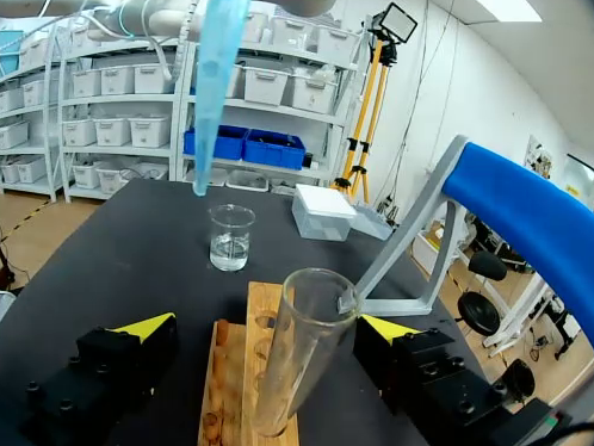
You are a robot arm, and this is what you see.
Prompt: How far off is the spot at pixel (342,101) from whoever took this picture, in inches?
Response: 75.2

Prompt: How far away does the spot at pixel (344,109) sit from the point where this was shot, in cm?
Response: 194.0

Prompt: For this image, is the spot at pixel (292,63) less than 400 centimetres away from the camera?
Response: Yes.

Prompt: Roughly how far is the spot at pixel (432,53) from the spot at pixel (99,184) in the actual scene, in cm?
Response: 347.9

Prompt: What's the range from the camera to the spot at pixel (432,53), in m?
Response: 1.880

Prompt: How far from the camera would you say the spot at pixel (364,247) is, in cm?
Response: 51.3

